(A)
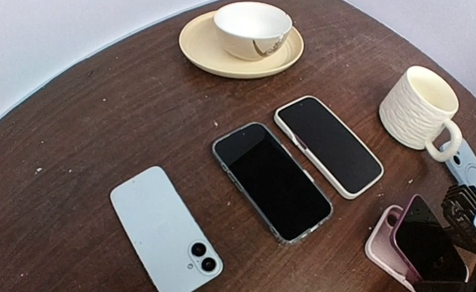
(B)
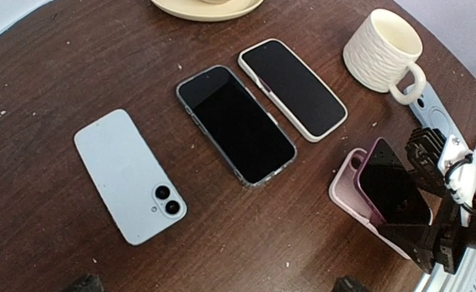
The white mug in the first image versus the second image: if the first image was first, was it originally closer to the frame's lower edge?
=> yes
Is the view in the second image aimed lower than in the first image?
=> yes
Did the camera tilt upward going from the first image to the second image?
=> no
